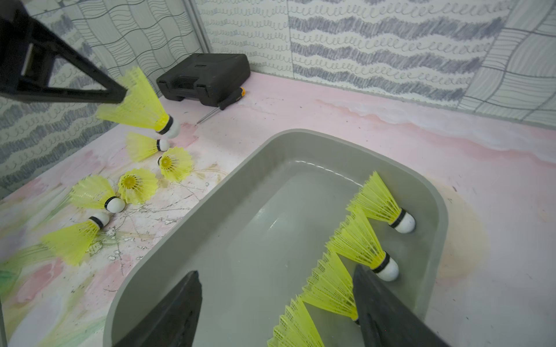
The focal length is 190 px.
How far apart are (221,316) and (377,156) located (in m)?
0.279

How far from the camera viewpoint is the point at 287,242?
277 millimetres

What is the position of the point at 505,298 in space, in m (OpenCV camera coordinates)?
(0.244, 0.128, 0.205)

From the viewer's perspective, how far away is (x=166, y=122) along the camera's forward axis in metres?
0.242

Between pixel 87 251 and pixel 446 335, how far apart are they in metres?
0.506

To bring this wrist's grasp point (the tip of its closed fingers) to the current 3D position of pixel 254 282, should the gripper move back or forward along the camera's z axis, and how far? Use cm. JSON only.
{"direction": "forward", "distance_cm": 15.7}

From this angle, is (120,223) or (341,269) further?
(120,223)

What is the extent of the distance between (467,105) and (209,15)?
76.7 cm

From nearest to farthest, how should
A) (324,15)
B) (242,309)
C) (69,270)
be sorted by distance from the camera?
(242,309)
(69,270)
(324,15)

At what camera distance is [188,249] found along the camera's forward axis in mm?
271

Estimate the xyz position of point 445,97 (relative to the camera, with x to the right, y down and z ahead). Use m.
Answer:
(0.364, -0.145, 0.413)

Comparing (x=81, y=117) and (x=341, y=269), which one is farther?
(x=81, y=117)

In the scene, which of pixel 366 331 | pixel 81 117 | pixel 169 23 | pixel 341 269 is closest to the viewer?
pixel 366 331

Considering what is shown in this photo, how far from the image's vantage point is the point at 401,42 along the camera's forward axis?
0.398m

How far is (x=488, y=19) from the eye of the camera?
1.029 feet

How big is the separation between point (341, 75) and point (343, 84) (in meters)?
0.024

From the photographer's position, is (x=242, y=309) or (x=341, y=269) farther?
(x=242, y=309)

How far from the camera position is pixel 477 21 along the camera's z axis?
32.2 cm

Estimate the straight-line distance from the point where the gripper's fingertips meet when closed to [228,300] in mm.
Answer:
191

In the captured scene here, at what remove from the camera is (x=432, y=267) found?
17.9cm

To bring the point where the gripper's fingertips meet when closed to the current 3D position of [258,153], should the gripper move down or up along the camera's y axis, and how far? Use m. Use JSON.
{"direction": "up", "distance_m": 0.075}

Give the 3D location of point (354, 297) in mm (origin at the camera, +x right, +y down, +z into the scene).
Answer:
(39, 59, 96)

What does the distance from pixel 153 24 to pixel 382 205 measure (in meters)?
0.795

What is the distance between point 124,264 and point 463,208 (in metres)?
0.504

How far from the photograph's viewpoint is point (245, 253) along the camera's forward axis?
0.911 feet

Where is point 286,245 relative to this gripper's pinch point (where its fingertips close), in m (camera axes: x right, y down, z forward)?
(0.015, 0.050, 0.180)

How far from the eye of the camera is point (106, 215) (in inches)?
13.88
